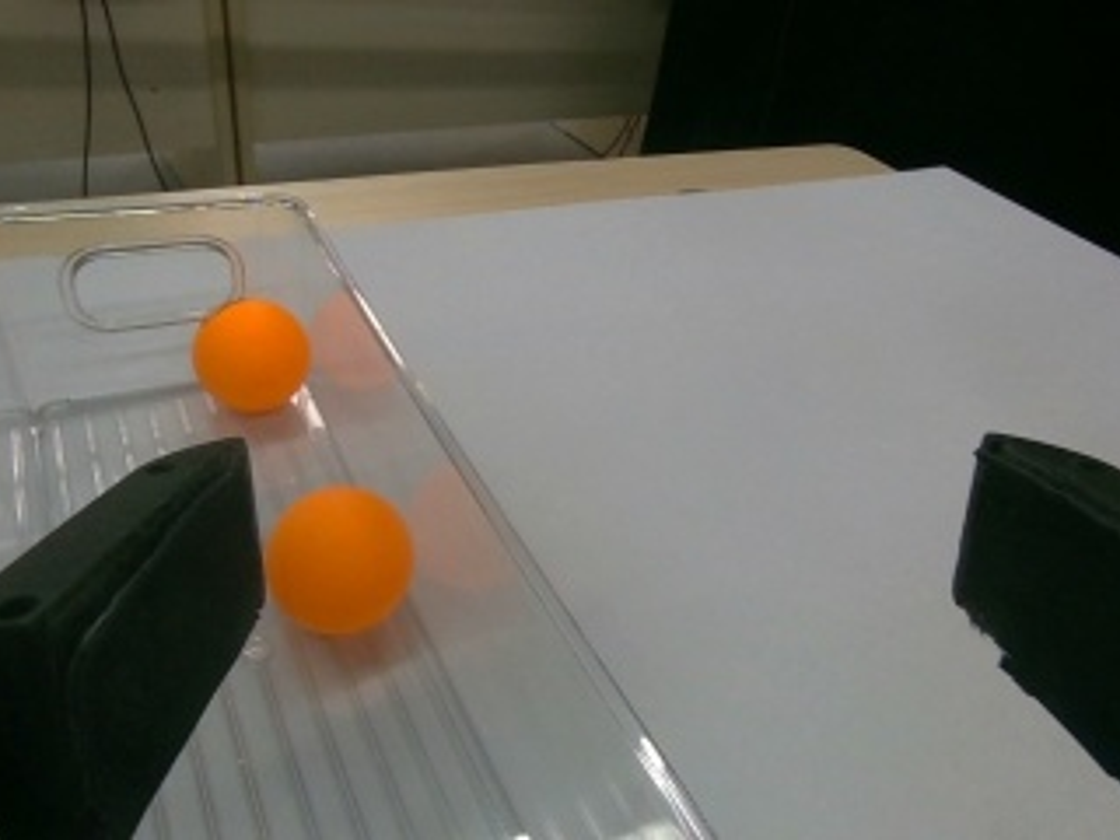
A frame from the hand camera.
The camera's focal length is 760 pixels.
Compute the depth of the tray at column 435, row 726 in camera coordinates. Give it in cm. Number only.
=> 20.5
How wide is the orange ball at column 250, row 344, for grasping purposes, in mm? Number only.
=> 36
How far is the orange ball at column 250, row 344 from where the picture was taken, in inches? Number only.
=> 10.1
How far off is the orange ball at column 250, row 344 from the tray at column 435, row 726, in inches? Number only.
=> 5.5
